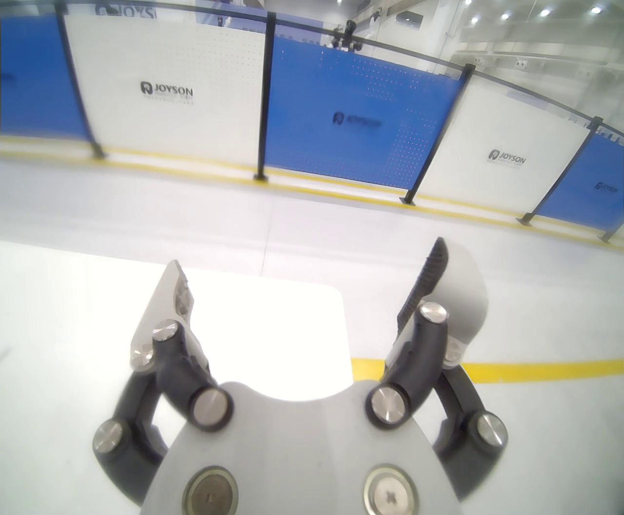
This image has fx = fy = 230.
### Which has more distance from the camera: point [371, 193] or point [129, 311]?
Point [371, 193]

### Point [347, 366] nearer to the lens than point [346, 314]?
Yes

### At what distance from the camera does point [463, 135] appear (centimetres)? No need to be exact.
192 cm

